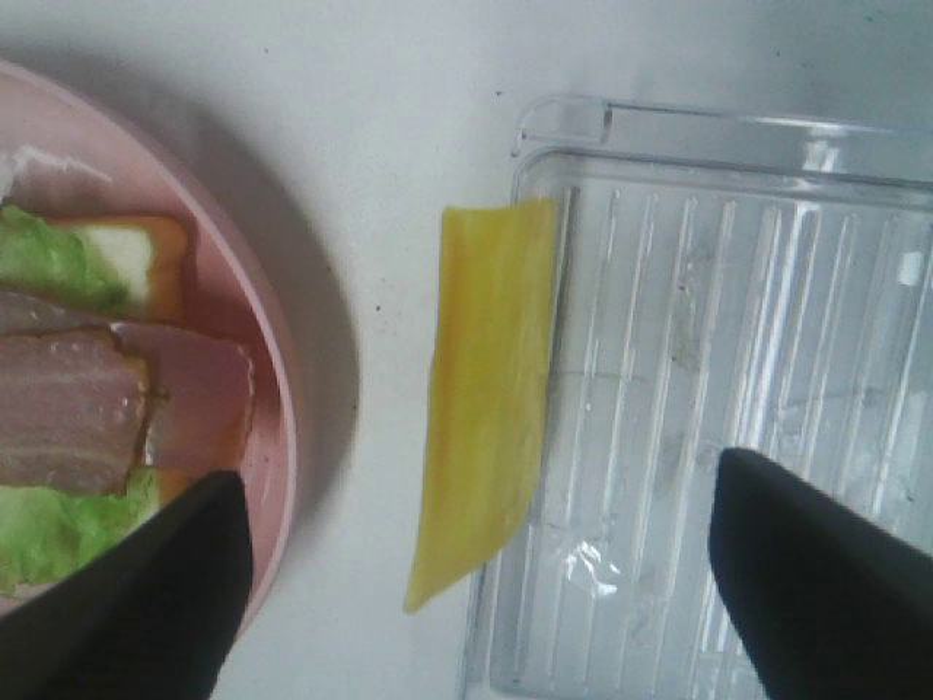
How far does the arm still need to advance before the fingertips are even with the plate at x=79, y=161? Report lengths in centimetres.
approximately 12.6 cm
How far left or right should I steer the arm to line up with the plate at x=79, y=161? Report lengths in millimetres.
left 114 mm
